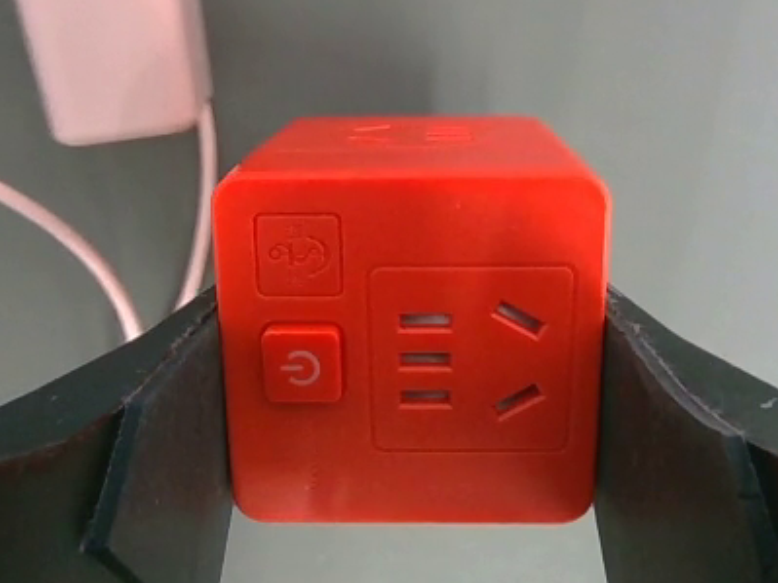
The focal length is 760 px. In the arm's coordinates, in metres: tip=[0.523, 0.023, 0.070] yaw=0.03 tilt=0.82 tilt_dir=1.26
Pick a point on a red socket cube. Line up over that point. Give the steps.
Red socket cube: at (408, 322)
Where the gripper would land: (412, 294)
Error right in the image ≈ -0.013 m
Error up in the image ≈ 0.004 m
Image right, in the arm's axes = (cos(yaw), sin(yaw)) = (cos(0.03), sin(0.03)) = (1.000, 0.030)
Image up, in the arm's axes = (-sin(yaw), cos(yaw)) = (-0.030, 1.000)
Move = error right × image right + error up × image up = -0.013 × (1.000, 0.030) + 0.004 × (-0.030, 1.000) = (-0.013, 0.004) m
New position = tip + move = (0.523, 0.023) + (-0.013, 0.004) = (0.510, 0.027) m
Distance to move = √((-0.013)² + 0.004²) = 0.014 m
Lined up before the move (within 0.02 m)? 0.014 < 0.02, so yes
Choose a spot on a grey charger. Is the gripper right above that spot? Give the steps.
Grey charger: at (108, 10)
Where the gripper would land: (412, 294)
Error right in the image ≈ -0.053 m
Error up in the image ≈ 0.053 m
Image right, in the arm's axes = (cos(yaw), sin(yaw)) = (cos(0.03), sin(0.03)) = (1.000, 0.030)
Image up, in the arm's axes = (-sin(yaw), cos(yaw)) = (-0.030, 1.000)
Move = error right × image right + error up × image up = -0.053 × (1.000, 0.030) + 0.053 × (-0.030, 1.000) = (-0.055, 0.051) m
New position = tip + move = (0.523, 0.023) + (-0.055, 0.051) = (0.468, 0.074) m
Distance to move = √((-0.055)² + 0.051²) = 0.075 m
Lined up (within 0.02 m)? 0.075 ≥ 0.02, so no
